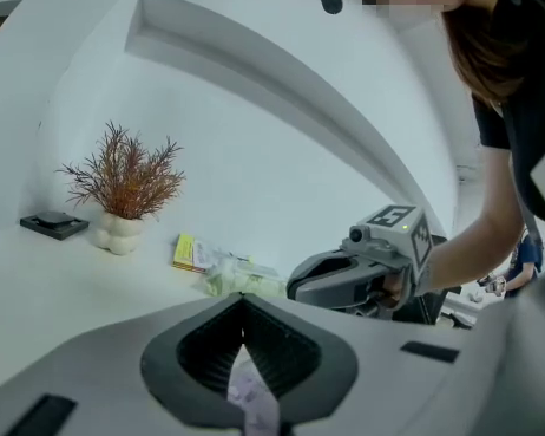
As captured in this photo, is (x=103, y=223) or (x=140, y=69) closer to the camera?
(x=103, y=223)

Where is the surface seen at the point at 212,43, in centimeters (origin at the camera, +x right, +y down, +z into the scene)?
(-18.6, -62.1, 44.1)

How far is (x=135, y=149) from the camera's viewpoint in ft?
0.84

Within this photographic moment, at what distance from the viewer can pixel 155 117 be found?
0.42 m

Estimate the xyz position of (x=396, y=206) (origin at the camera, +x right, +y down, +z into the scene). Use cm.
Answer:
(18.4, -1.5, 24.4)

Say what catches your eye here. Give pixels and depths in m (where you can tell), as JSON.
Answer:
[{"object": "dark tray", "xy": [56, 228]}, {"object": "thin lilac sheet", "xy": [254, 409]}, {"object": "dried plant", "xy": [125, 177], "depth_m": 0.261}]

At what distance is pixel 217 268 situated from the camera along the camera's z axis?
13.08 inches

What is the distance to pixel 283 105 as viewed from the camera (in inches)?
25.70

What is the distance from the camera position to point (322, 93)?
0.63m

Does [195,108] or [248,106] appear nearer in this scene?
[195,108]

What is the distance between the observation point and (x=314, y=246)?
0.84m

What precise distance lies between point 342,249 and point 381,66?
1214 millimetres

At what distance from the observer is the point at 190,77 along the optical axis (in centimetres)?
45.4

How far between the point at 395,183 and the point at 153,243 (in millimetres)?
1520

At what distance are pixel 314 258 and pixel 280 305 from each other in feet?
0.49

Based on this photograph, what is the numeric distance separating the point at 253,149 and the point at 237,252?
1.248 ft

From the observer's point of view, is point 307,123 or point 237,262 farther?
point 307,123

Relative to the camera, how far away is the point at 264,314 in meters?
0.09
